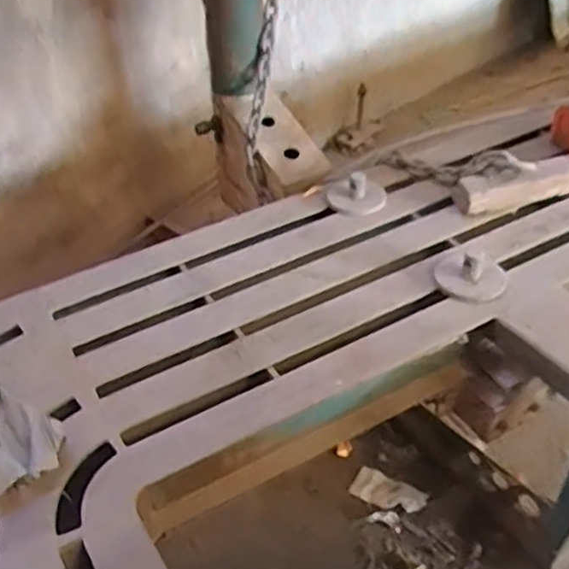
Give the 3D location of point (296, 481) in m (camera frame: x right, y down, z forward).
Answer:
(0.028, 0.472, 1.610)

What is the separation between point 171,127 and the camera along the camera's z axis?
7.962 feet

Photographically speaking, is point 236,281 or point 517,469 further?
point 517,469

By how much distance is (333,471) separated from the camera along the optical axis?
5.406 ft

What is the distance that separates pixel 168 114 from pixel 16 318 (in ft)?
4.235

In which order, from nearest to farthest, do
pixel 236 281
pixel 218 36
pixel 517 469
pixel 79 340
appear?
pixel 79 340 → pixel 236 281 → pixel 517 469 → pixel 218 36

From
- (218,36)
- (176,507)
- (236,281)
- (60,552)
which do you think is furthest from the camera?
(218,36)

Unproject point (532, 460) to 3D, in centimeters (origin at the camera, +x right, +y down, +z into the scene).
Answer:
(62.6, 44.7, 173.5)

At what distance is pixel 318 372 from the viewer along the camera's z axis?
3.848 ft

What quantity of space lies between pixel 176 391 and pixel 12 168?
4.095 ft

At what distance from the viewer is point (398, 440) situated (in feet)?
5.657

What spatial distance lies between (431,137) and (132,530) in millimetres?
1211

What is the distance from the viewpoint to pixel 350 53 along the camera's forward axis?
278.2 centimetres

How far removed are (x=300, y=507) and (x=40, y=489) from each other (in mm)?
761

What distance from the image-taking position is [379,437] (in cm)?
171.8

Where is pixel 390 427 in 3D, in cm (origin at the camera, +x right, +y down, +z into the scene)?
(27.3, 36.9, 175.1)

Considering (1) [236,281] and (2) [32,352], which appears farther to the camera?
(1) [236,281]

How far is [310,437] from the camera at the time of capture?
1.192 m

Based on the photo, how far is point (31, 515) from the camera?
936 mm

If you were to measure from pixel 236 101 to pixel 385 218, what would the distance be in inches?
24.39

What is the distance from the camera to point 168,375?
117.6 cm

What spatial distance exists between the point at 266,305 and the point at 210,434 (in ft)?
1.110

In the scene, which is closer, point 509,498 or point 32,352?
point 32,352
